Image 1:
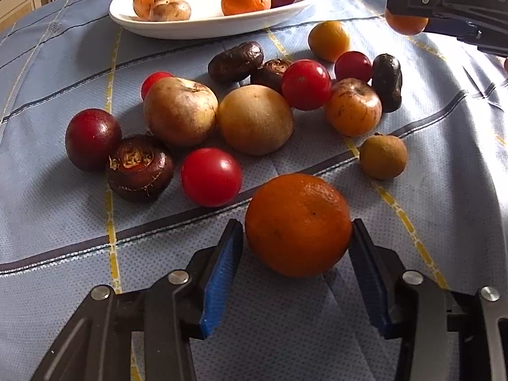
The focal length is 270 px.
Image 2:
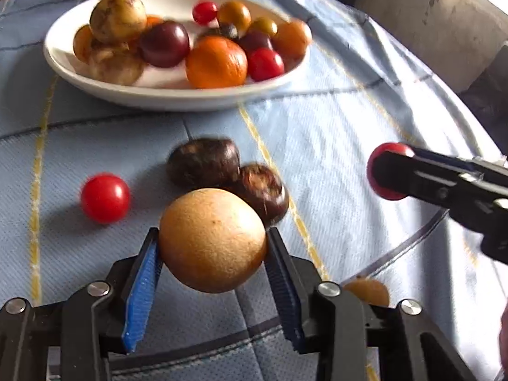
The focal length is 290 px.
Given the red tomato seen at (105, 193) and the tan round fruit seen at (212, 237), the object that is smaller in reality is the red tomato.
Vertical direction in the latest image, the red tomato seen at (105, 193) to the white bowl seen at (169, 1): up.
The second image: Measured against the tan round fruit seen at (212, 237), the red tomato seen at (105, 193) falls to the left in the image.
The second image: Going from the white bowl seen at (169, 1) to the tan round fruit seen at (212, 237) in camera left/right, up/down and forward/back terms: 5.7 centimetres right, 24.1 centimetres down and 22.2 centimetres back.
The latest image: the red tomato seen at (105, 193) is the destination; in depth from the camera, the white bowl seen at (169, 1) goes closer
